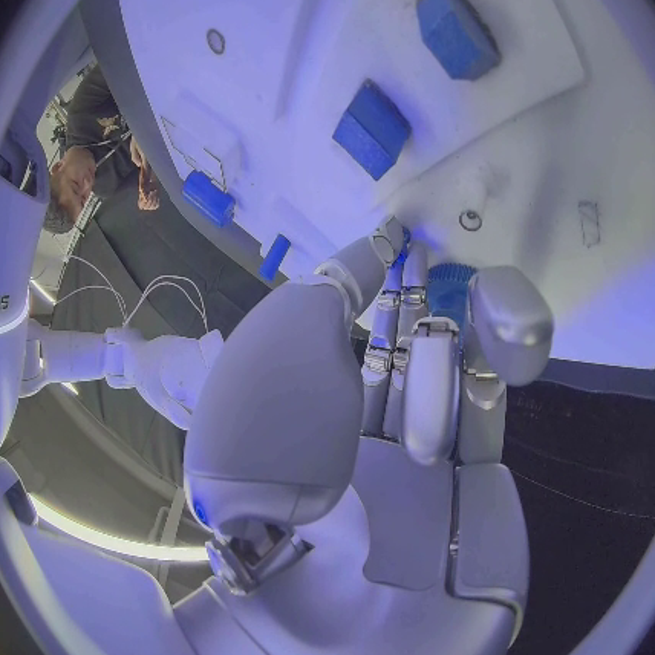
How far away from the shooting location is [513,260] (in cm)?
7.7

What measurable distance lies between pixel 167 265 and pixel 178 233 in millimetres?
182

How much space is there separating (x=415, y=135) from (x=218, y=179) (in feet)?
0.54

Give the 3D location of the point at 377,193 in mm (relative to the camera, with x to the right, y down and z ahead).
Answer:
(25, -56, 97)

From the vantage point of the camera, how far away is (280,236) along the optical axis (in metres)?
0.20

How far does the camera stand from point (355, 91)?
0.06 m

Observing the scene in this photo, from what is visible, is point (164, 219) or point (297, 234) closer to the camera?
point (297, 234)

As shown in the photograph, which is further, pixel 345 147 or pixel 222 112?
pixel 222 112

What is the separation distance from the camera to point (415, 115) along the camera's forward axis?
0.05 m

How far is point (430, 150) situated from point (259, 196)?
0.549ft

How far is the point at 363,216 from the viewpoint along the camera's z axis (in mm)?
122

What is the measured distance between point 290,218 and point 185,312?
4.147 feet

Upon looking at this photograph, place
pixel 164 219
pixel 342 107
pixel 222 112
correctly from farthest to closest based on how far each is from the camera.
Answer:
pixel 164 219 > pixel 222 112 > pixel 342 107

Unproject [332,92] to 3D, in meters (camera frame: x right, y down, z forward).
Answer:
(0.001, -0.075, 0.063)

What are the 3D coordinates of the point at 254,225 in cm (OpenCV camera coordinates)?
(-9.7, -10.6, 25.4)

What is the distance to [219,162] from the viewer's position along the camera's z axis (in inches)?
4.85

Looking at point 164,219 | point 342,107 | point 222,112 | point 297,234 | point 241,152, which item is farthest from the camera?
point 164,219

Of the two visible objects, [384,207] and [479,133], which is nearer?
[479,133]

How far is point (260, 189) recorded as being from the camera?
0.17 meters

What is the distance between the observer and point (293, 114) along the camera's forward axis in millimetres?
83

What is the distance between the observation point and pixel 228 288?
3.823ft

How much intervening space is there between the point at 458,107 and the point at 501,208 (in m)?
0.04

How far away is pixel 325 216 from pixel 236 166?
0.09 metres
